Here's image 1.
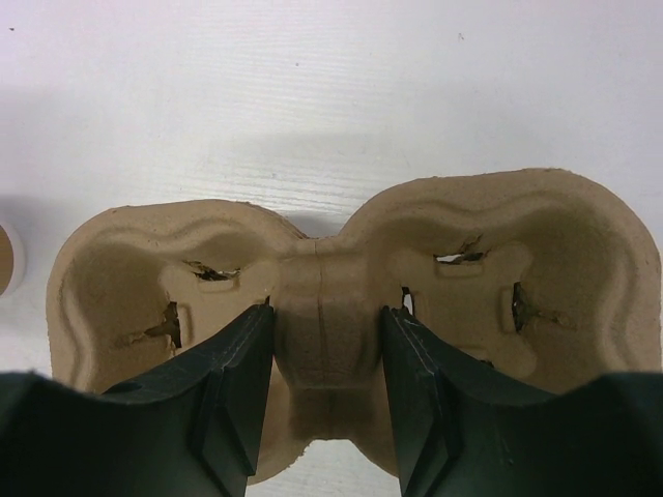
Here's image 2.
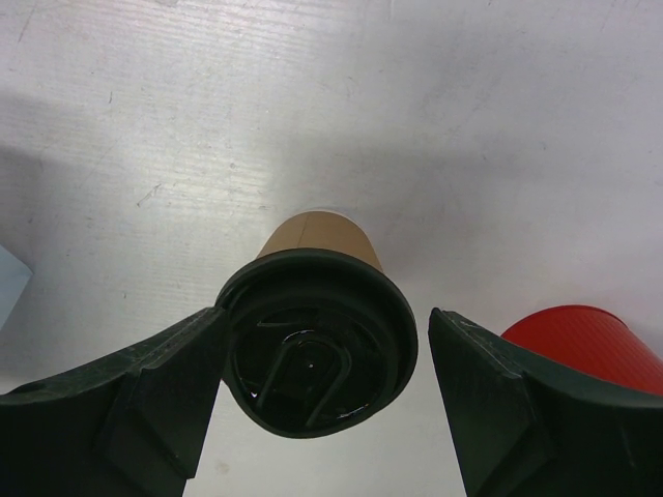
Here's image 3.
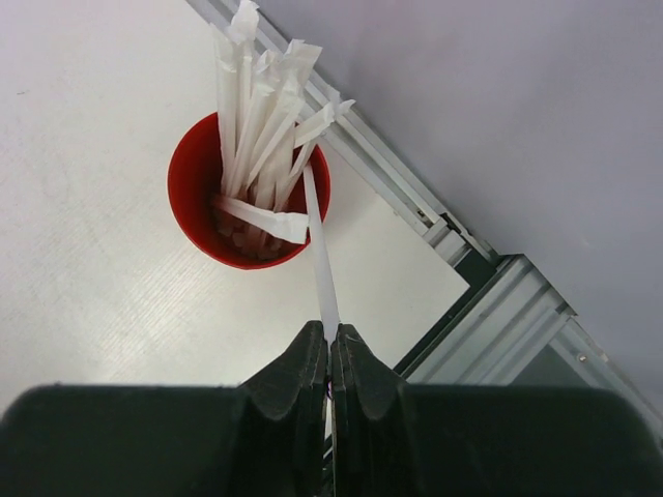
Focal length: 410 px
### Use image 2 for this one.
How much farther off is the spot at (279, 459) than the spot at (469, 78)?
13.3 cm

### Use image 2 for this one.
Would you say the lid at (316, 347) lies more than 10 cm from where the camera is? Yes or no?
yes

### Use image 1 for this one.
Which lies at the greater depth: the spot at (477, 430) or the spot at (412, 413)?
the spot at (412, 413)

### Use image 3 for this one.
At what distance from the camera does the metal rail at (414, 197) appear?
44.7 cm

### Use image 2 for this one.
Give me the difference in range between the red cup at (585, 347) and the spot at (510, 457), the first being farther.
14.6 cm

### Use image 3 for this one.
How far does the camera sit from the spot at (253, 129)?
24.1 cm

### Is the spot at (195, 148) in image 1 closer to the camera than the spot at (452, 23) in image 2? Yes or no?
no

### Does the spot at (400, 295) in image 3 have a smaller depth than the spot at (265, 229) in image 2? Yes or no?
no

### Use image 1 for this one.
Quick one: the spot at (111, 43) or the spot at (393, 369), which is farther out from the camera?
the spot at (111, 43)

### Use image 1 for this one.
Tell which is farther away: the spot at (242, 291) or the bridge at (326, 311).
the spot at (242, 291)

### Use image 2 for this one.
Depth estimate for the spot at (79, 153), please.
22.6 cm

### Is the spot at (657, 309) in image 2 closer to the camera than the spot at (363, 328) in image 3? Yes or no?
yes

